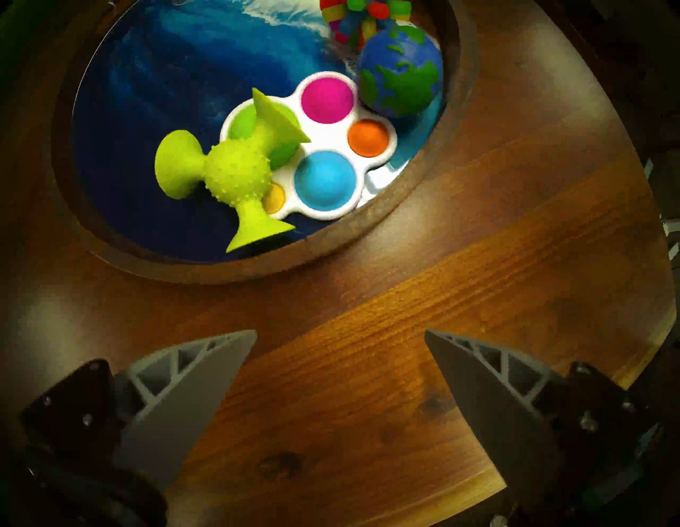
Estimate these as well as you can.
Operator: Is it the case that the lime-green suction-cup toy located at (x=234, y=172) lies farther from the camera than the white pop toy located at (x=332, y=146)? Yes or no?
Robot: no
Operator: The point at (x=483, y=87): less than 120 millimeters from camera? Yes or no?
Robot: no
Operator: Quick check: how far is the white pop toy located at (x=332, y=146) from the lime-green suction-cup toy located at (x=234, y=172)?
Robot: I get 83 millimeters.
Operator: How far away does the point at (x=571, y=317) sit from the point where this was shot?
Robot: Close to 222 millimeters.
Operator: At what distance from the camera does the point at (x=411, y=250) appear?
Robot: The depth is 221 millimeters.
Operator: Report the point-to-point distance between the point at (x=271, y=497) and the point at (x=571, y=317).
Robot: 347 millimeters or so.
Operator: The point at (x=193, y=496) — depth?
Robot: About 217 millimeters from the camera.
